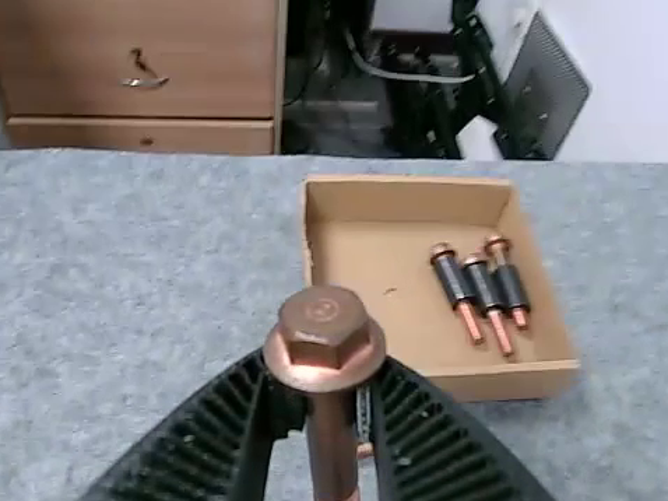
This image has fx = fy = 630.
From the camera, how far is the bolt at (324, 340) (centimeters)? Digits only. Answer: 11.4
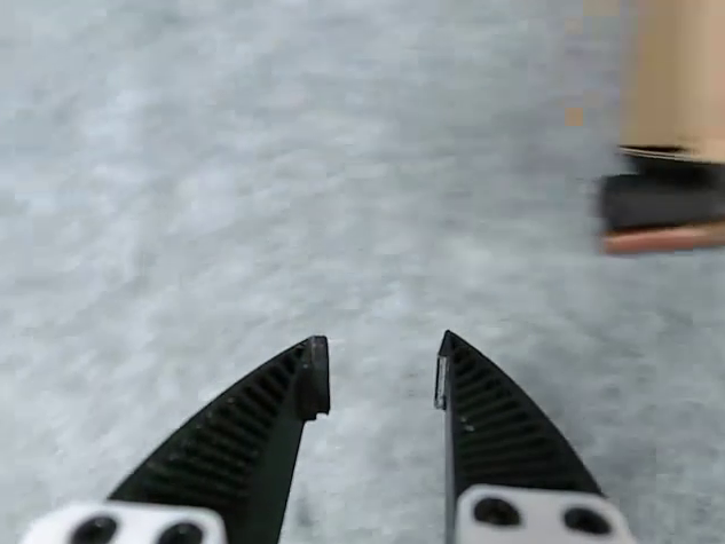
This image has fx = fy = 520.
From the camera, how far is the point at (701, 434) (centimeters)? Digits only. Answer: 21.3
